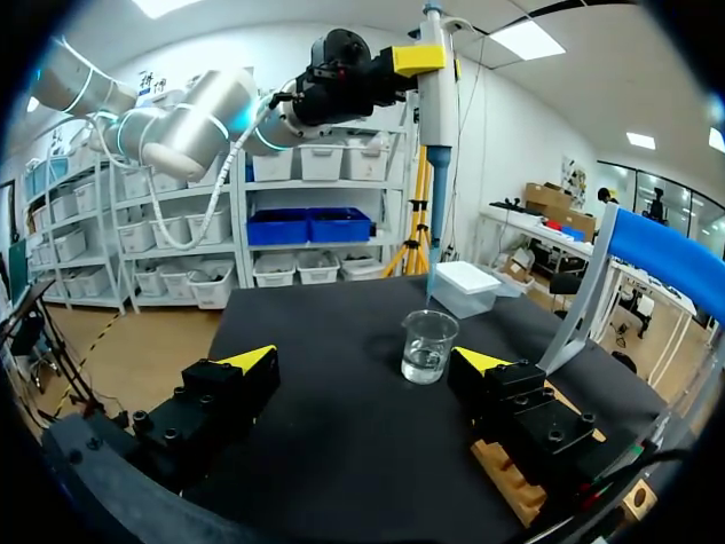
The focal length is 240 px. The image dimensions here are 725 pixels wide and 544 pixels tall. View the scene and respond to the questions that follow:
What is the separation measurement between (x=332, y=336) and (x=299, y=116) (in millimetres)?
323

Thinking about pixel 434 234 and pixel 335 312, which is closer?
pixel 434 234

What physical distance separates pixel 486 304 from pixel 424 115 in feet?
1.304

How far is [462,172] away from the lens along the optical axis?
2.314 metres

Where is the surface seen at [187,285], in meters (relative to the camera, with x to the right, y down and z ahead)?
(-1.311, 0.112, 1.461)

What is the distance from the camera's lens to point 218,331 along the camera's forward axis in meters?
0.354

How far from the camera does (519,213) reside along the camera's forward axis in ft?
5.850

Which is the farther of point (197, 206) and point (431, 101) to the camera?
point (197, 206)

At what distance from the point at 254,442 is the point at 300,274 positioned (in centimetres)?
155.7

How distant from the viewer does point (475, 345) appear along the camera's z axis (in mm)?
358

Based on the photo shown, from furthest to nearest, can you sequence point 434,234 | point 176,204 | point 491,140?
1. point 491,140
2. point 176,204
3. point 434,234

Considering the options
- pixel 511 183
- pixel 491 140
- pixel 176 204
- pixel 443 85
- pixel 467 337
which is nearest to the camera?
pixel 443 85

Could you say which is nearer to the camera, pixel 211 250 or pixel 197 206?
pixel 211 250

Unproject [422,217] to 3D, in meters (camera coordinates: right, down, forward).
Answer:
(0.495, -0.457, 1.934)

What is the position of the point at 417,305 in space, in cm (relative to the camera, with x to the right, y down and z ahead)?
(11.1, 6.7, 47.8)

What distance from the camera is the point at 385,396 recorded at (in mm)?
269

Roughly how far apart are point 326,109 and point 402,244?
61.12 inches

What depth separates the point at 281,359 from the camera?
12.67 inches

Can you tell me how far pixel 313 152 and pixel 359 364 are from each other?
4.464 ft

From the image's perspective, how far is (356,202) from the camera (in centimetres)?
215.2

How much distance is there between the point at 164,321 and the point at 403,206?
2.093 metres

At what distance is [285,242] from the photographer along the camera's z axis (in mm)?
1548

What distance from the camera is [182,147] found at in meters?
0.213
